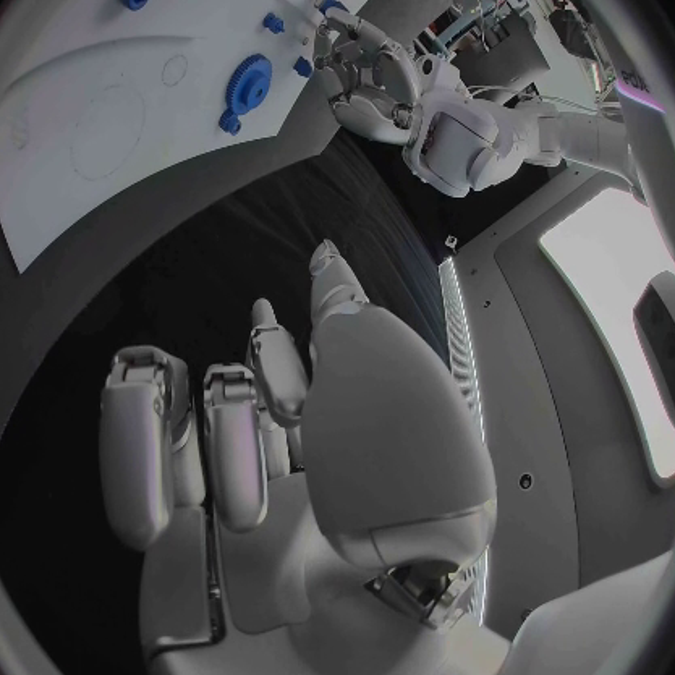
Q: Which is farther away in this picture, point (x=486, y=271) or point (x=471, y=230)? Reply in plain English.
A: It's point (x=471, y=230).
Q: How far is point (x=479, y=263) away from point (x=491, y=339)? Use m. Reply in plain English.
A: Best guess: 1.02 meters.
Q: How far away does point (x=504, y=352) sit from the point where this was shot? Use m. Reply in plain English.
A: Approximately 1.64 meters.
Q: Give the 3D distance separating point (x=471, y=230) and point (x=504, y=352). Use m. Reply in plain English.
A: Estimated: 1.70 meters.
Q: Give the 3D distance separating point (x=479, y=251) and point (x=486, y=271). Use m. Reply in plain English.
A: Roughly 0.37 meters in a straight line.
